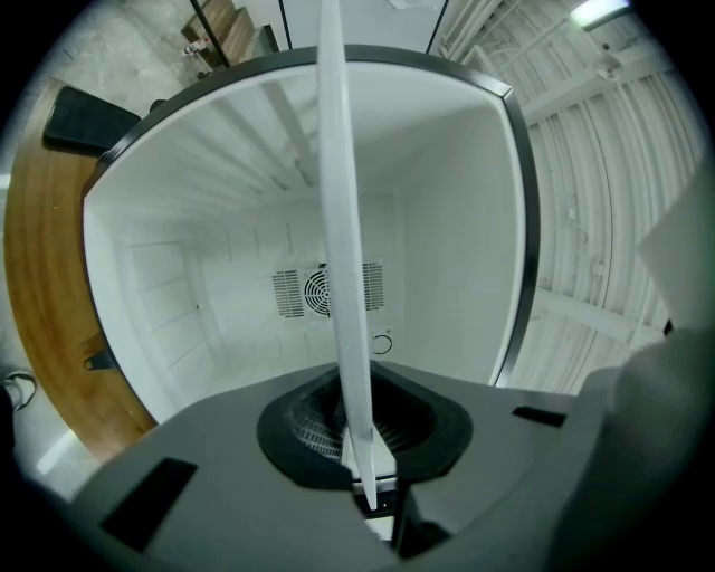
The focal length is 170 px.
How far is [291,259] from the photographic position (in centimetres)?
27.5

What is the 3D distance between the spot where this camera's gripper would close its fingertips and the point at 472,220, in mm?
137

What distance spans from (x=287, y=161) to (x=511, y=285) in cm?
23.5

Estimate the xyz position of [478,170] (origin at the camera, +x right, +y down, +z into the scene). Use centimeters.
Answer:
(9.1, -8.6, 9.7)

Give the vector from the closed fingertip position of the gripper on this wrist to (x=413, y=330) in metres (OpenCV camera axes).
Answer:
(0.089, 0.029, 0.170)

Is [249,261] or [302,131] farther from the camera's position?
[249,261]

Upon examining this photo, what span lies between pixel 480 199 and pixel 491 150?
0.122 ft

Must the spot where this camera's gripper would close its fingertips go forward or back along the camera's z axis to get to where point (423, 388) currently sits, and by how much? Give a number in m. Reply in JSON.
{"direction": "back", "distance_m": 0.043}

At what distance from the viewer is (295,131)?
10.6 centimetres

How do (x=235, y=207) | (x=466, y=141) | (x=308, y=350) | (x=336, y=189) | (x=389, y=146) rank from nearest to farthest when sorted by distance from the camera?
(x=336, y=189) → (x=466, y=141) → (x=389, y=146) → (x=235, y=207) → (x=308, y=350)

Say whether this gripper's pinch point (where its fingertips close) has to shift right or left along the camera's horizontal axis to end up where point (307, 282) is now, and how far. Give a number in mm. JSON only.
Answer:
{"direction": "left", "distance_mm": 96}

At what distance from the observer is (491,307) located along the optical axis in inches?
4.34

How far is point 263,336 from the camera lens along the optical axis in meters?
0.302

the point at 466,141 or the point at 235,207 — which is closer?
the point at 466,141

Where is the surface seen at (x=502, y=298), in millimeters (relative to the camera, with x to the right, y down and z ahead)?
(103, 11, 99)

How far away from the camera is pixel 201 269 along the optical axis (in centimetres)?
25.5

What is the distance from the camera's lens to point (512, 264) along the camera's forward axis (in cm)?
8.8

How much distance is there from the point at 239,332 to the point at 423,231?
37.9 cm

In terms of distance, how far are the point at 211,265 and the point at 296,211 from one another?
0.637ft

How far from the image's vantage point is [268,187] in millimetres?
212

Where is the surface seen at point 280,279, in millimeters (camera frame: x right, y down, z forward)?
(-136, -6, 282)

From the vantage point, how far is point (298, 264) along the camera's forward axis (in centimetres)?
27.8

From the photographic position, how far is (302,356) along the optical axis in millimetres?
317

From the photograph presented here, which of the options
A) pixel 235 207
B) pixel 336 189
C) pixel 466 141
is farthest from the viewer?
pixel 235 207

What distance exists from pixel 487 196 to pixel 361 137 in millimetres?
116

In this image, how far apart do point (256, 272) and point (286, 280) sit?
0.059 meters
